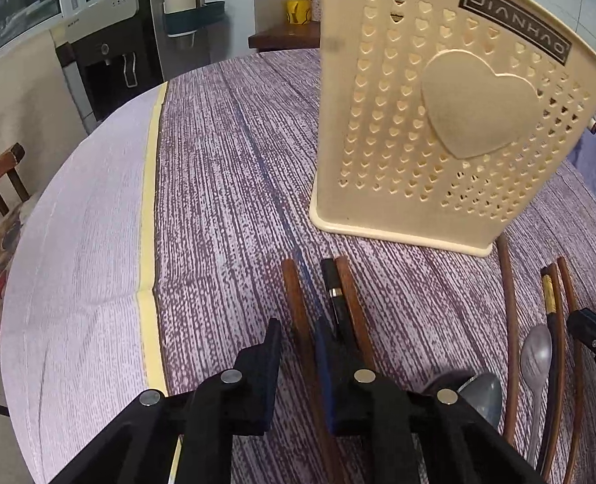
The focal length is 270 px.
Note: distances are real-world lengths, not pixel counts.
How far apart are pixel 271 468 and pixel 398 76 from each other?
0.167 m

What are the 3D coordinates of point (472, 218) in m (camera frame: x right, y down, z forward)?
(0.101, -0.015, 0.132)

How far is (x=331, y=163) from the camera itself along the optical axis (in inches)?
4.93

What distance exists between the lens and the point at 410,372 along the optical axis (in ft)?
0.371

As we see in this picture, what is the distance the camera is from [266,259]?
149mm

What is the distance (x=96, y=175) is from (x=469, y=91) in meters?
0.285

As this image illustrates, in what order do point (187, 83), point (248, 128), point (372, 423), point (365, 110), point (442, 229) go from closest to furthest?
point (372, 423) < point (365, 110) < point (442, 229) < point (248, 128) < point (187, 83)

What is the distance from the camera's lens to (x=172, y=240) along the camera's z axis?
157 mm

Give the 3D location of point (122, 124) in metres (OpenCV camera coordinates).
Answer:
(-0.210, -0.146, 0.253)

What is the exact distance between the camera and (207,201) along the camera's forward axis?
177mm

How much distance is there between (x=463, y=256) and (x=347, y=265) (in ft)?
0.272

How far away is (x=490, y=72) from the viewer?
0.066 metres

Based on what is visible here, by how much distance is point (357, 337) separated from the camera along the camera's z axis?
122 millimetres

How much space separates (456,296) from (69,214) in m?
0.301

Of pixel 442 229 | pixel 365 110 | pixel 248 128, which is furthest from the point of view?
pixel 248 128

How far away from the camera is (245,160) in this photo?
0.668ft

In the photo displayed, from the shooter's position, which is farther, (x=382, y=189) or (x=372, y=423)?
(x=382, y=189)

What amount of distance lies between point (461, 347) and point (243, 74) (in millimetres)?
400

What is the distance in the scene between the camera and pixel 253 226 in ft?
0.534

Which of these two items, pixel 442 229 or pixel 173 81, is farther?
pixel 173 81

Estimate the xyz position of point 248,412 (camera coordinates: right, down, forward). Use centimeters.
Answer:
(-1.4, 4.6, 6.2)

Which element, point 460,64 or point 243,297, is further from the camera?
point 243,297

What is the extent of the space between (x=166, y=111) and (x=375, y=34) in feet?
0.901
